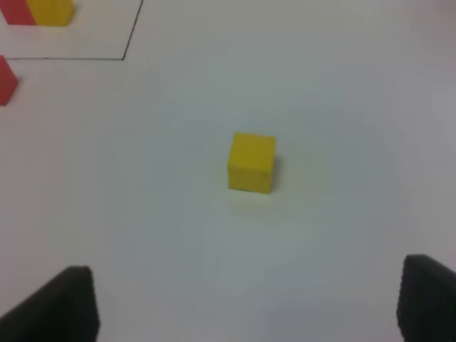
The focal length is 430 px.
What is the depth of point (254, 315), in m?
0.346
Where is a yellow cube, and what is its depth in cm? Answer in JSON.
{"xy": [251, 163], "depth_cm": 38.8}
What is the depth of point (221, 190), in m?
0.419
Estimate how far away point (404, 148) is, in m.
0.448
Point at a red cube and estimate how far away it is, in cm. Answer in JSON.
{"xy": [8, 81], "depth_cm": 49.4}
